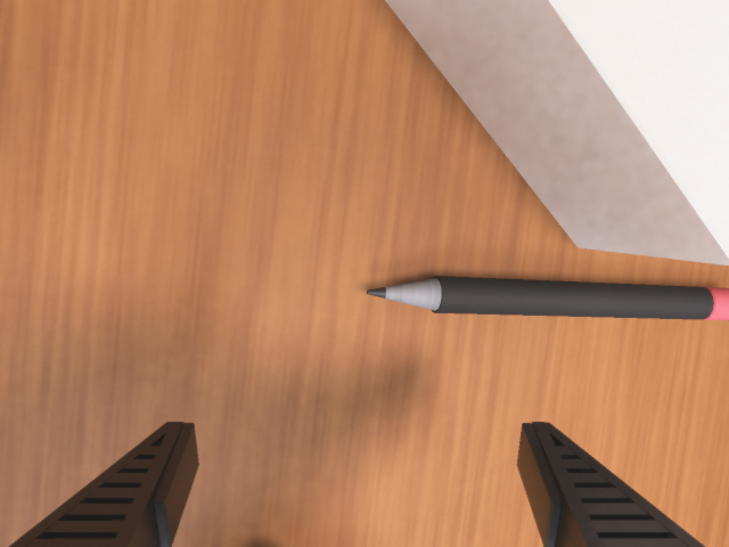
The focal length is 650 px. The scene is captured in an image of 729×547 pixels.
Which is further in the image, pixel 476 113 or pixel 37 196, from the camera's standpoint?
pixel 476 113

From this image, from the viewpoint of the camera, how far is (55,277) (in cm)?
16.8

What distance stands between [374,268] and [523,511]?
96mm

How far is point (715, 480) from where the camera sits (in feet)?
0.769

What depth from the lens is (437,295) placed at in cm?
18.6

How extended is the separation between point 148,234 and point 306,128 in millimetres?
52

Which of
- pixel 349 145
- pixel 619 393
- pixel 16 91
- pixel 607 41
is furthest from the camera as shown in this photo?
pixel 619 393

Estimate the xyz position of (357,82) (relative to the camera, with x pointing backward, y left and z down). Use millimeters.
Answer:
(-183, 2, -54)

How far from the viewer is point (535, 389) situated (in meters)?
0.210

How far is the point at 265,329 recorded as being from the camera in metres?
0.184

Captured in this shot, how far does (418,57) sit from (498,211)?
0.052 metres

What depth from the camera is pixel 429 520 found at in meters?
0.205

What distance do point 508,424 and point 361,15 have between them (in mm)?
132

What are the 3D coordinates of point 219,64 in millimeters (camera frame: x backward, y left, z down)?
(-173, 39, -56)

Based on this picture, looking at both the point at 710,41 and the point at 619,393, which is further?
the point at 619,393

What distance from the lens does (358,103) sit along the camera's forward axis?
0.604 ft

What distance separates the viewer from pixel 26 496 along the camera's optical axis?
171mm
